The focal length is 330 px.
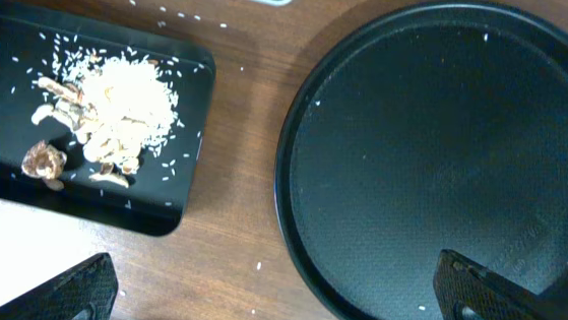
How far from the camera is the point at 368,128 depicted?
349mm

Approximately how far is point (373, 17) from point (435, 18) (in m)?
0.062

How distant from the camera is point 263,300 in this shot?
1.179ft

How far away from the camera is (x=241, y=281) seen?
14.10 inches

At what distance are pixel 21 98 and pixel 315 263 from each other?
0.361 m

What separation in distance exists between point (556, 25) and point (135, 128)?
18.03 inches

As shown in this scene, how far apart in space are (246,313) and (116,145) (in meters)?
0.228

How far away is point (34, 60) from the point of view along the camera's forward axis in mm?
341

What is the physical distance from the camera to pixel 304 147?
349 millimetres

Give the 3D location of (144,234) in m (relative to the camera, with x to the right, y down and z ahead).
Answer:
(-0.139, 0.074, 0.328)

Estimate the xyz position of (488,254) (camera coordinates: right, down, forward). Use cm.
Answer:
(21.9, 10.1, 35.7)

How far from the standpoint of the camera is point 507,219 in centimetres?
35.5

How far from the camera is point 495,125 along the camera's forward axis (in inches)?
13.79

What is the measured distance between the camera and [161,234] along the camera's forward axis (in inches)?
13.00

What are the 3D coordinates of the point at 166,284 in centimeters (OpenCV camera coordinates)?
(-12.8, 13.6, 35.8)

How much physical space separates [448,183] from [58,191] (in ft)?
1.371

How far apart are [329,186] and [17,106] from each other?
1.129ft

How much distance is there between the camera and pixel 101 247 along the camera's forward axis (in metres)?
0.355
